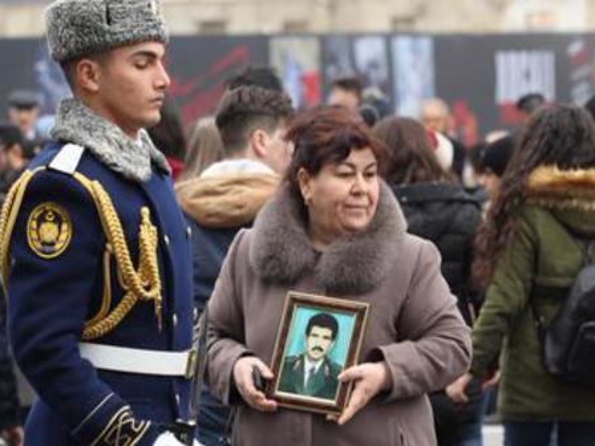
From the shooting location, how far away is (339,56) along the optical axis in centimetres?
2467

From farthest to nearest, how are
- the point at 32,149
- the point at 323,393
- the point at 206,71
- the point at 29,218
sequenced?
the point at 206,71 > the point at 32,149 > the point at 323,393 > the point at 29,218

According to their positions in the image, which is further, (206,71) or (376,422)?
(206,71)

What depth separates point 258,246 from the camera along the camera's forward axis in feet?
21.2

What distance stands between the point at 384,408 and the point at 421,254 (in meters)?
0.44

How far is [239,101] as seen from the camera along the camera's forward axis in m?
8.25

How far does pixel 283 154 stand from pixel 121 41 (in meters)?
2.92

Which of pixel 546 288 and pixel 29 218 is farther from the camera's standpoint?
pixel 546 288

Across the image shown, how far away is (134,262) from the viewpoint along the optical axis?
5255mm

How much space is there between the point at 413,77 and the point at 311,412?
18791 millimetres

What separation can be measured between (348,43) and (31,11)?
3309cm

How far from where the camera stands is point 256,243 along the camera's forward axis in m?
6.47

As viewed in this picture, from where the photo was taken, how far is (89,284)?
17.0 ft

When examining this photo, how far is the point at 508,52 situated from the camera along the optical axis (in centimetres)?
2521

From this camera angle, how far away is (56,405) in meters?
5.14

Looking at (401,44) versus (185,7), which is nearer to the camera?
(401,44)

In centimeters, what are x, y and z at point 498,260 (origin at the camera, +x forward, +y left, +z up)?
(864, -76, -14)

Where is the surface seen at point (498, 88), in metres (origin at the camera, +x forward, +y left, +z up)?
(24.93, -2.19, 1.47)

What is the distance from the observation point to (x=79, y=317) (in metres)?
5.15

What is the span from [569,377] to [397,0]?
5285 cm

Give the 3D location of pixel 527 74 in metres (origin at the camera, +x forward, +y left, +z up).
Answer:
(24.90, -2.50, 1.61)

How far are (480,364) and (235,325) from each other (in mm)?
2233

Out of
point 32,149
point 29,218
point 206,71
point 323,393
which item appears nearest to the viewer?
point 29,218
